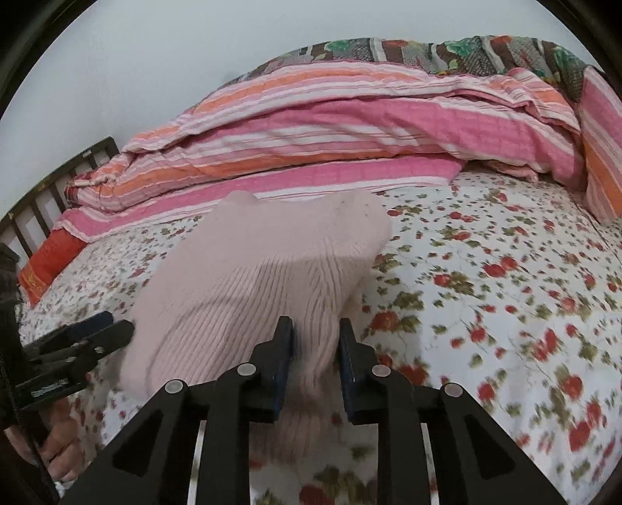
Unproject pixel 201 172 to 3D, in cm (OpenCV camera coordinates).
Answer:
(-24.0, -19.3, 43.3)

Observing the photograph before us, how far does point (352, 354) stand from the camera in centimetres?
8.9

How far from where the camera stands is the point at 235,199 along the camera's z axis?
1.002 ft

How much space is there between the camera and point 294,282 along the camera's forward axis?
14.3cm

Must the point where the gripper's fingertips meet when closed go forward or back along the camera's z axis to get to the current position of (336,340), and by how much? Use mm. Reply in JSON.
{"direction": "back", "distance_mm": 23}

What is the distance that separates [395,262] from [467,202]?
0.547ft

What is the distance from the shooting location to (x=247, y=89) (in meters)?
0.36

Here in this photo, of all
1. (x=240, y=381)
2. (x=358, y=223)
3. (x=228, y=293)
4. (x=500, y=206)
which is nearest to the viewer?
(x=240, y=381)

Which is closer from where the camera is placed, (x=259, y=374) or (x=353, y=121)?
(x=259, y=374)

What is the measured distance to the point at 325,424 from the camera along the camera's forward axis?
11.0 centimetres

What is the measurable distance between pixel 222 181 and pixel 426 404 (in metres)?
0.51

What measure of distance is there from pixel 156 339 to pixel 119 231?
542 millimetres

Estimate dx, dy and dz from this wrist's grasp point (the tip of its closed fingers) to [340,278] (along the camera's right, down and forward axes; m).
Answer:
(0.013, -0.029, 0.005)

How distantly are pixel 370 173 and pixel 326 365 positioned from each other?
0.32 metres

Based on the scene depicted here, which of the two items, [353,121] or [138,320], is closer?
[138,320]

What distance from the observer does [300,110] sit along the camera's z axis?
1.114 ft

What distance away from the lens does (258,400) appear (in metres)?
0.07

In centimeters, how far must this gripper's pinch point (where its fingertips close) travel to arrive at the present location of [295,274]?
3.9

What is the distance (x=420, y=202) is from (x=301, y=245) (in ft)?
0.66

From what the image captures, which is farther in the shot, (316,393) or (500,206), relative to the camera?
(500,206)

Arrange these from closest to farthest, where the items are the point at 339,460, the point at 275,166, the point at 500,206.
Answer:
the point at 339,460 < the point at 500,206 < the point at 275,166

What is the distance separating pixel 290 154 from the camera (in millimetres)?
386

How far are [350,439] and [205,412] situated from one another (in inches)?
3.09

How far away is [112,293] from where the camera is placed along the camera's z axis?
0.26 meters

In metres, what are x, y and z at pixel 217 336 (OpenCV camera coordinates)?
(-0.055, 0.040, 0.121)

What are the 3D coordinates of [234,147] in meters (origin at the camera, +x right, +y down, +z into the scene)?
(-0.151, -0.218, 0.390)

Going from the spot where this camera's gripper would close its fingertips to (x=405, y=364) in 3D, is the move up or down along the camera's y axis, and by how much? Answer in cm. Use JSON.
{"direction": "down", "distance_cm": 2.4}
